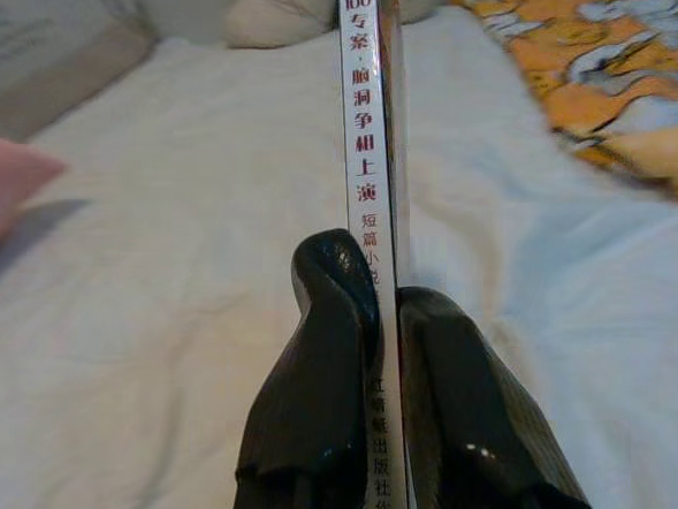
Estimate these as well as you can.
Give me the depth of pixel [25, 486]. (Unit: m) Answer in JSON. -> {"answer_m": 0.260}
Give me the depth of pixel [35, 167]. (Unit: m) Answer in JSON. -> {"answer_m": 0.466}
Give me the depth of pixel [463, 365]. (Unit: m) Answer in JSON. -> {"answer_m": 0.067}
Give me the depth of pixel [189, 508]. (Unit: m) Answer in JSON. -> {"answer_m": 0.238}
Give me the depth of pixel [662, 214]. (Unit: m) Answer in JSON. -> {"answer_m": 0.355}
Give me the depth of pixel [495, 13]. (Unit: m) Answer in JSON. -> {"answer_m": 0.900}
